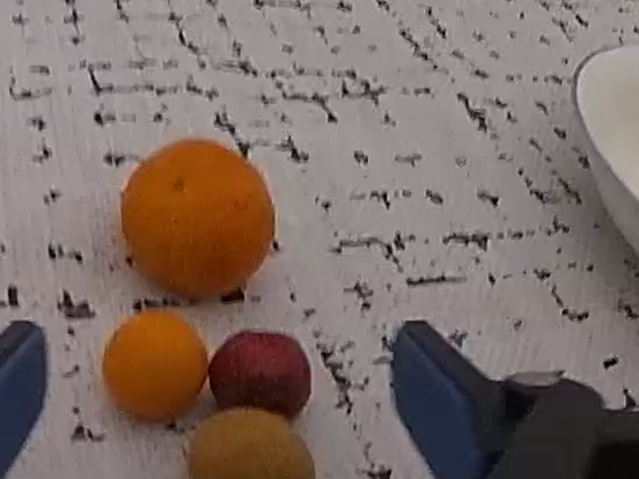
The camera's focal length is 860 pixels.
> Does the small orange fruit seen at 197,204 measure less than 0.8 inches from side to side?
no
